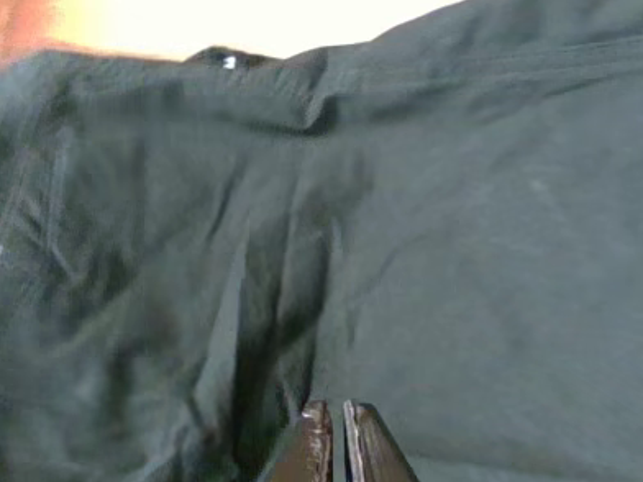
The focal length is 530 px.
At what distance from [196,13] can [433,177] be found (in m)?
0.269

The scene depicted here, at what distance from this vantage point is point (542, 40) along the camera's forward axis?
0.233m

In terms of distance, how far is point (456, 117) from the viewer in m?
0.252

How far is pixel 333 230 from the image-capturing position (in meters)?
0.285

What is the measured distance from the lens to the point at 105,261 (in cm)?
33.7

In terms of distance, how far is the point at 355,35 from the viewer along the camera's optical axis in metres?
0.312

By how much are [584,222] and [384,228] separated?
0.311ft

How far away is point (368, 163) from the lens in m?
0.280

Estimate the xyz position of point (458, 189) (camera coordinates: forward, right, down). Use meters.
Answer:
(0.248, 0.065, -0.024)

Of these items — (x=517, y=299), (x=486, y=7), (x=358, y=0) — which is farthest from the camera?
(x=358, y=0)

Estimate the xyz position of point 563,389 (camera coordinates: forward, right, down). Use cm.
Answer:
(20.5, 9.6, 5.9)

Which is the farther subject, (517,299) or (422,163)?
(422,163)

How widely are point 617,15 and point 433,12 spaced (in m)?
0.092

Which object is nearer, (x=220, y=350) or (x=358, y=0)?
(x=220, y=350)

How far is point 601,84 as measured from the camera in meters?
0.218

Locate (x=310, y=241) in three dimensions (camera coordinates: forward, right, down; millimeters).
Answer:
(288, -5, 0)

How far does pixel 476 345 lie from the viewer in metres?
0.230

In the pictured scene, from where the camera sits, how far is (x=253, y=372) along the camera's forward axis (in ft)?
0.912

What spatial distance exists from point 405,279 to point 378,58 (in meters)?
0.122

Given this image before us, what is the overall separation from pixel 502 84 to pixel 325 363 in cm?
16.1

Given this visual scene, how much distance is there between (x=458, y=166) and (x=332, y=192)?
0.071m

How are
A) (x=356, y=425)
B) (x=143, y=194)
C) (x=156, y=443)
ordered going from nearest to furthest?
(x=356, y=425)
(x=156, y=443)
(x=143, y=194)

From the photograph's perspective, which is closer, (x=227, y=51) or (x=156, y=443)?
(x=156, y=443)
